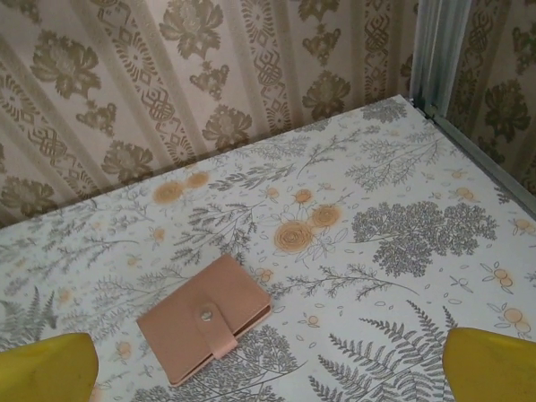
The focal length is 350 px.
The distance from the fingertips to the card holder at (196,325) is 0.222 m.
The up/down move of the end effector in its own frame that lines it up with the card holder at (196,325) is 0.140 m down.
